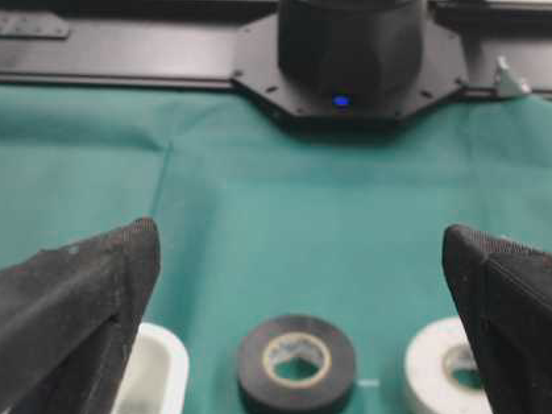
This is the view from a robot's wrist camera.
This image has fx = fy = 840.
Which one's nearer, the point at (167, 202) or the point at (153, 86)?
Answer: point at (167, 202)
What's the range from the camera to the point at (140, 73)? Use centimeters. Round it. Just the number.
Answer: 75
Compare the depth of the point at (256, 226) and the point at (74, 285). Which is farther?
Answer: point at (256, 226)
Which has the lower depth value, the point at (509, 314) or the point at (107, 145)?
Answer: point at (509, 314)
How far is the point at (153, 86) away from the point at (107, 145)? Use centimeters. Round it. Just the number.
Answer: 8
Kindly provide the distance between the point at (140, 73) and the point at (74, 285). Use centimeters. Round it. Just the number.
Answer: 66
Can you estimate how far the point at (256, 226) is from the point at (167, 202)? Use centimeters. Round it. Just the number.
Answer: 7
